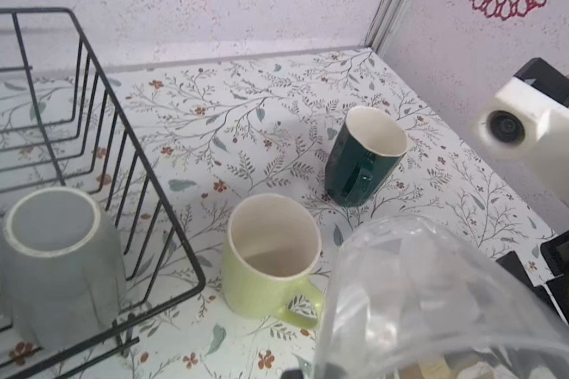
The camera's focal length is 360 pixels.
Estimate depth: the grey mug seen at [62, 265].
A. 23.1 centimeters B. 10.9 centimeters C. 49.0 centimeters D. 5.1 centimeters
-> A
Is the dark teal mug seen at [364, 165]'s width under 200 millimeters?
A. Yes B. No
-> A
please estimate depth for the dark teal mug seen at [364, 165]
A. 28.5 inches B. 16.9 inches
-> B
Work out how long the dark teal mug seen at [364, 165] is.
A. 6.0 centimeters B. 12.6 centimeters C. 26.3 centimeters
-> B
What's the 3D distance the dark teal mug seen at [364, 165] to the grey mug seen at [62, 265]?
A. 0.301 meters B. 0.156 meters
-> A
